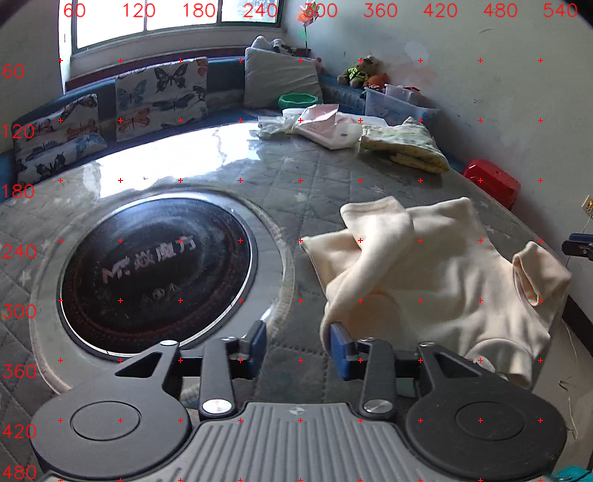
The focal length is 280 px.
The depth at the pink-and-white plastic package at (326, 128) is 47.4 cm.
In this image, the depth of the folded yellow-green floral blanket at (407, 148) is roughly 47.4 cm.
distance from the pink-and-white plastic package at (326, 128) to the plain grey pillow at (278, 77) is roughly 157.5 cm
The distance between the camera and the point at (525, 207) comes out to 115.9 cm.
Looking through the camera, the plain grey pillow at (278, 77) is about 163.8 cm away.
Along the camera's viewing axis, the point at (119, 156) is 43.0 cm out.
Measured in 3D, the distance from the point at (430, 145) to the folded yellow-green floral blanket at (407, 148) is 8.9 cm.
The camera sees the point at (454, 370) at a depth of 7.8 cm.
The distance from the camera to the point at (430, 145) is 51.1 cm.
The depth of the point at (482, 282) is 24.6 cm.
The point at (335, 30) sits 169.5 cm from the camera.
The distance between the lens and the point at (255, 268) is 27.4 cm.
